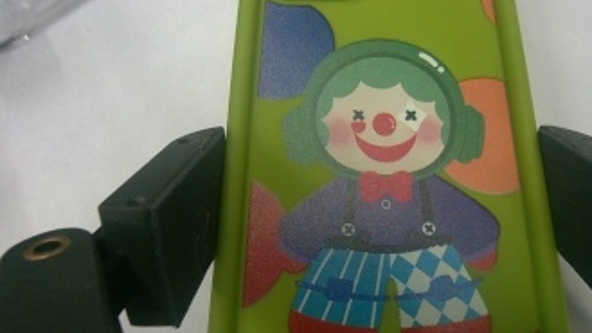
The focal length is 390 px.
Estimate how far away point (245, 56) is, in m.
0.091
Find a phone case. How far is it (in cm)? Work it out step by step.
Position in the image: (387, 269)
Endpoints: (227, 158), (538, 158)
Size in the image = 538 - 227 = 311 px
Physical size: about 6.7 cm
Distance from the camera = focal length * physical size / size in the image = 390 * 6.7 / 311 = 8.4 cm
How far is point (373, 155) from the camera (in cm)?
8.4
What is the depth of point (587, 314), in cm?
9.6
